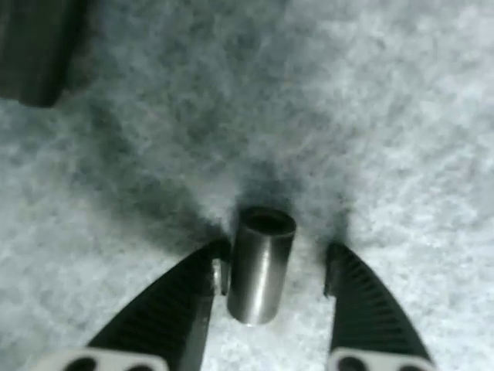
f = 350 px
**Question:** Looking at the steel sleeve, how wide is it?
**Answer:** 18mm.

**Question:** Looking at this picture, how long is the steel sleeve?
A: 38mm
B: 23mm
C: 14mm
D: 63mm
**Answer:** A

**Question:** How far into the scene is the steel sleeve, counting from the camera?
A: 102mm
B: 221mm
**Answer:** A

